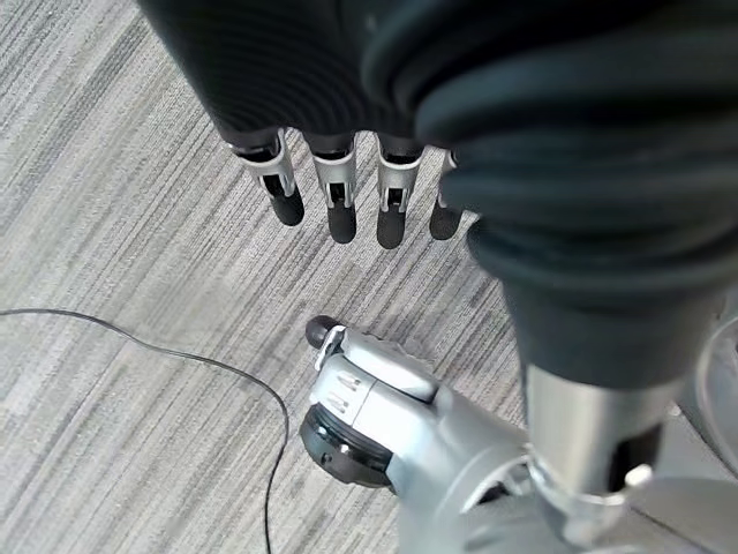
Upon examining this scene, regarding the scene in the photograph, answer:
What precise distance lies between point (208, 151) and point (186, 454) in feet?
1.574

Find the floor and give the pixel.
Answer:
[104,231]

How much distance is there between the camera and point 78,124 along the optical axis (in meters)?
0.556

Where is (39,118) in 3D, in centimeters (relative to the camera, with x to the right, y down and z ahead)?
(-52.1, -28.1, 55.2)

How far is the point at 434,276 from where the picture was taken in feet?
1.931

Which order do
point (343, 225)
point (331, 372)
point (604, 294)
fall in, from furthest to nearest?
point (331, 372) → point (343, 225) → point (604, 294)

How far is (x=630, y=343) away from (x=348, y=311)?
0.527 metres

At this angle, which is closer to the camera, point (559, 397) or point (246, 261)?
point (559, 397)

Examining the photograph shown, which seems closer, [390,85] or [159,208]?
[390,85]

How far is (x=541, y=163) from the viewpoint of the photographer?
0.053 metres

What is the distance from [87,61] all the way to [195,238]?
1.046 feet

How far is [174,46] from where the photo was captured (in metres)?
0.070

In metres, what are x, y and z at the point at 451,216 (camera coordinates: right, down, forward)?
(0.030, -0.033, 0.144)

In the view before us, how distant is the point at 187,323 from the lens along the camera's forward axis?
1.870 feet

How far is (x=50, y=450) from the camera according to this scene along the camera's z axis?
56.1cm

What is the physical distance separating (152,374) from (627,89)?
2.181 feet

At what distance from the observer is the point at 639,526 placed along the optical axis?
14.3 cm

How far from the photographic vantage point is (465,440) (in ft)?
0.855
